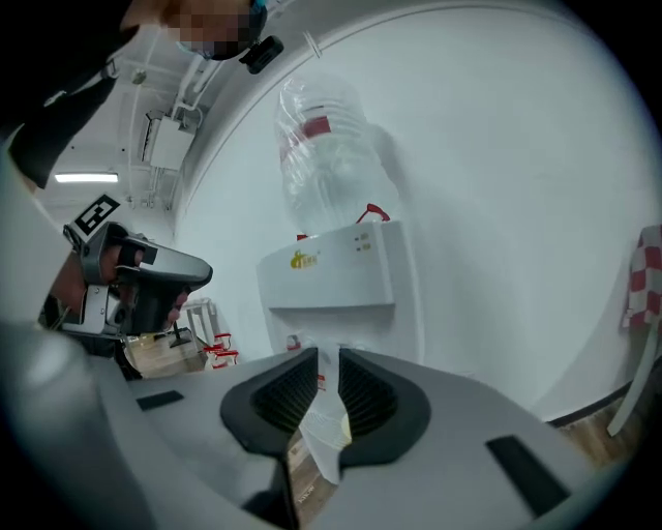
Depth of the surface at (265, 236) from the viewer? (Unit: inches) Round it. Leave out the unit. 29
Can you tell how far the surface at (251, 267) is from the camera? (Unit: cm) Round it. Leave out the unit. 81
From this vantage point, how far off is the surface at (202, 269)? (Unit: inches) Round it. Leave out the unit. 6
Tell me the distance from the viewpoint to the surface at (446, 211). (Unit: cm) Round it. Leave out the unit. 34
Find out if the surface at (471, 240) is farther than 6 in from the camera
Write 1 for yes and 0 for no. 1
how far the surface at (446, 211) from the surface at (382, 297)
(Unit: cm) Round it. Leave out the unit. 34
